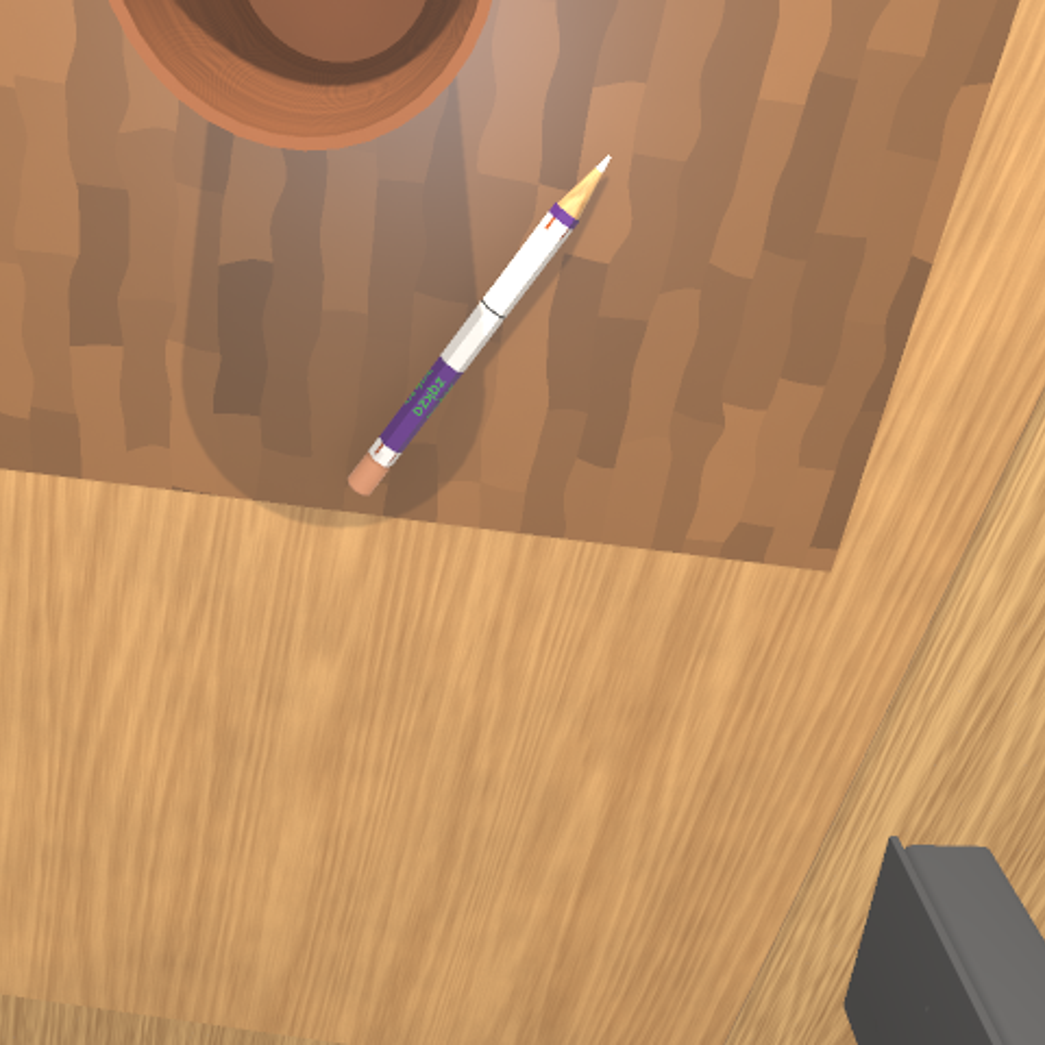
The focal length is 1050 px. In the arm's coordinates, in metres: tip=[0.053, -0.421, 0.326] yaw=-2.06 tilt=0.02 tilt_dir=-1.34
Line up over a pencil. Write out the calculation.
Pencil: at (475, 334)
Going straight down, the gripper lands at: (425, 274)
Offset right in the image ≈ 0.017 m
Offset up in the image ≈ -0.018 m
Image right, in the arm's axes = (cos(yaw), sin(yaw)) = (cos(-2.06), sin(-2.06)) = (-0.470, -0.883)
Image up, in the arm's axes = (-sin(yaw), cos(yaw)) = (0.883, -0.470)
Move = offset right · image right + offset up · image up = 0.017 · (-0.470, -0.883) + (-0.018) · (0.883, -0.470) = (-0.024, -0.007) m
Target = tip + move = (0.053, -0.421) + (-0.024, -0.007) = (0.029, -0.428) m
Length of the move = √((-0.024)² + (-0.007)²) = 0.025 m
Lined up already (within 0.02 m)? 0.025 ≥ 0.02, so no
